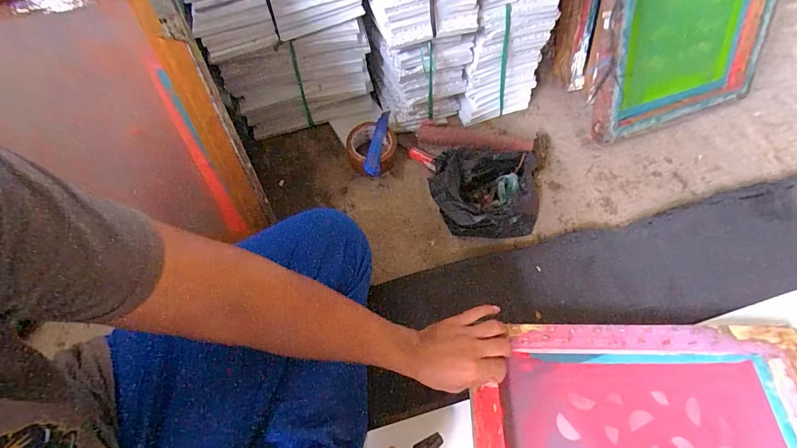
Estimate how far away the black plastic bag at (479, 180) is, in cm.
66.9
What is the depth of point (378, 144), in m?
0.76
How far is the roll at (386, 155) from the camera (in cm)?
76.7
